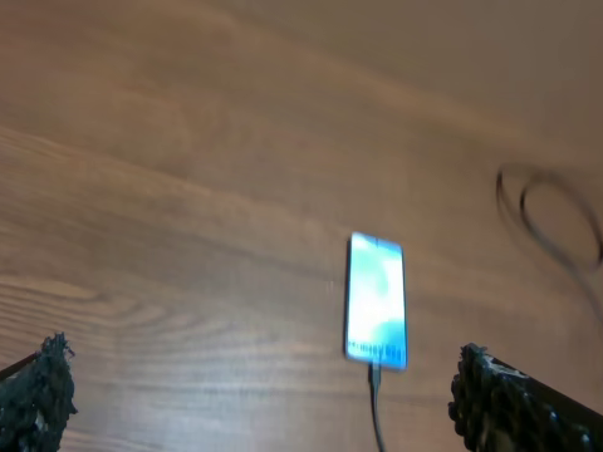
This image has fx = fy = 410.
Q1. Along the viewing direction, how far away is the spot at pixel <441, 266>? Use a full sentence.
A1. The camera depth at the spot at pixel <441, 266> is 57.2 centimetres.

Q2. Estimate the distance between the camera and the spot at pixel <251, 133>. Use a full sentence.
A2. The distance between the lens and the spot at pixel <251, 133> is 57.3 centimetres.

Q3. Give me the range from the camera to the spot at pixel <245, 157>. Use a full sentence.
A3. From the viewpoint of this photo, the spot at pixel <245, 157> is 54.5 centimetres away.

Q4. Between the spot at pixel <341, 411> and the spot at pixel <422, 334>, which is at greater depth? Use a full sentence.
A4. Of the spot at pixel <341, 411> and the spot at pixel <422, 334>, the camera is farther from the spot at pixel <422, 334>.

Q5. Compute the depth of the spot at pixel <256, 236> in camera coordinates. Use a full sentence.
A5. From the viewpoint of this photo, the spot at pixel <256, 236> is 48.7 centimetres away.

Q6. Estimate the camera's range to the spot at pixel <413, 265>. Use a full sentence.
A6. The range from the camera to the spot at pixel <413, 265> is 55.4 centimetres.

